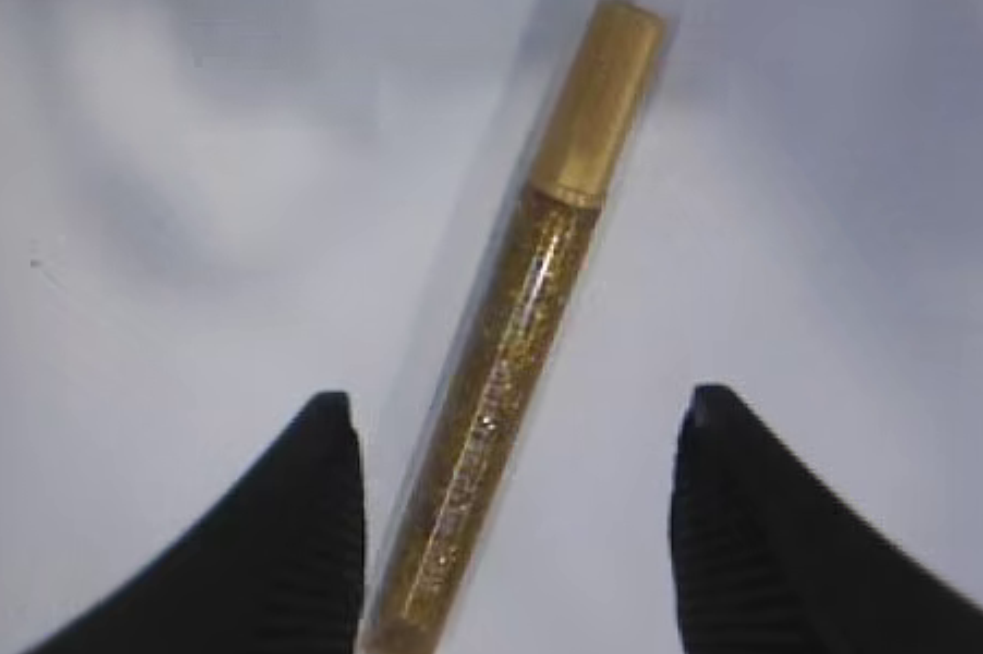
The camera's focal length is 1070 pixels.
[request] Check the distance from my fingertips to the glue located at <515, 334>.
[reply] Roughly 2.3 inches.
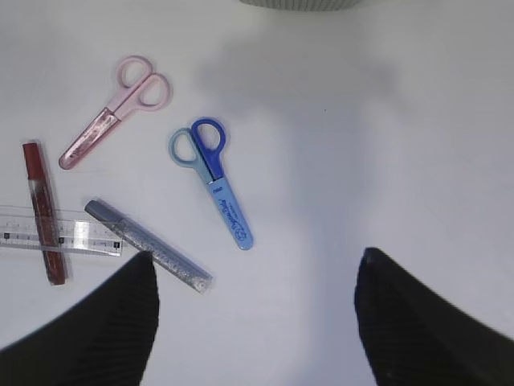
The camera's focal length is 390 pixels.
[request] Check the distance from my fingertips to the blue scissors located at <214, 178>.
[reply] Roughly 9.2 inches.
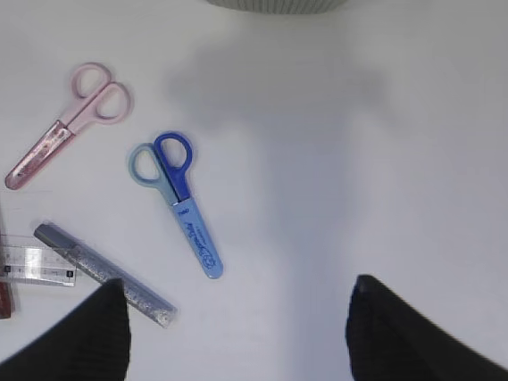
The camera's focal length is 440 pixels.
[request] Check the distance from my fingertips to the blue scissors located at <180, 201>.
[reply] Roughly 9.3 inches.
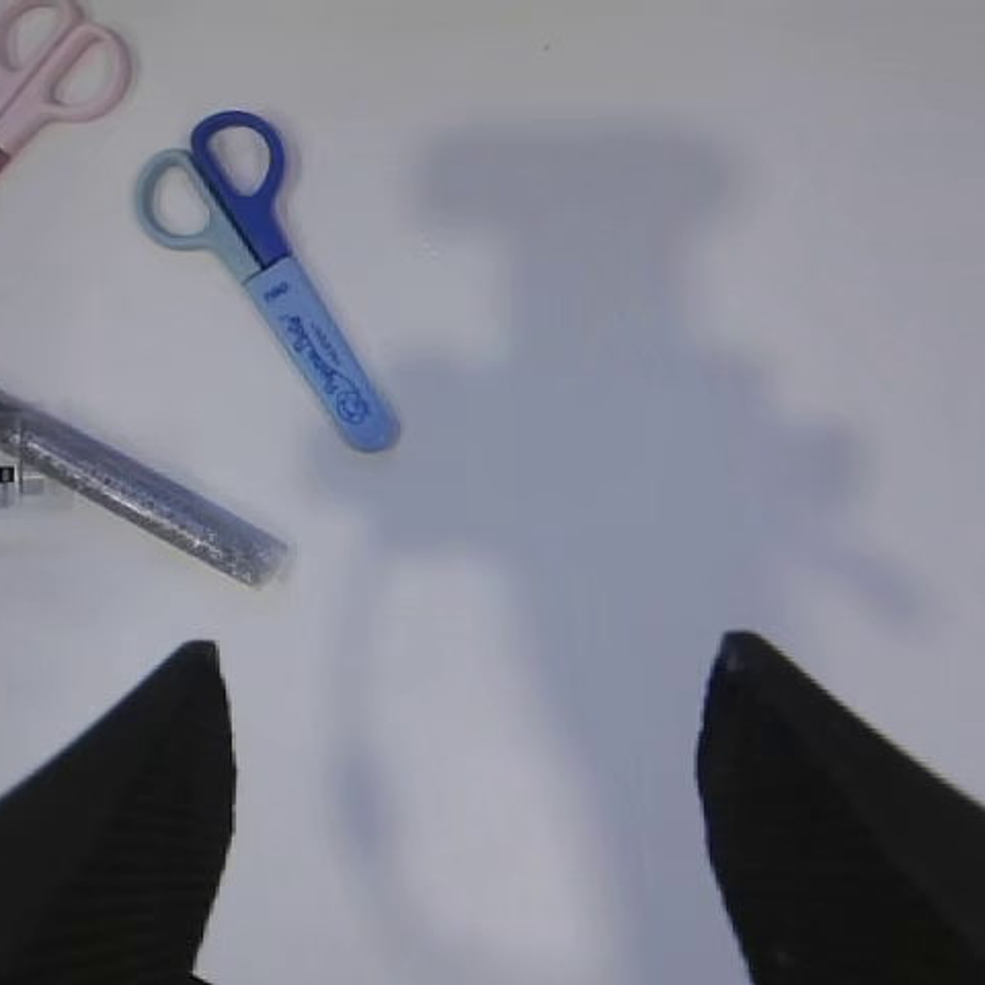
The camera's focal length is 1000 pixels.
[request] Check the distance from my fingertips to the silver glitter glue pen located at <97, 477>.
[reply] Roughly 8.9 inches.
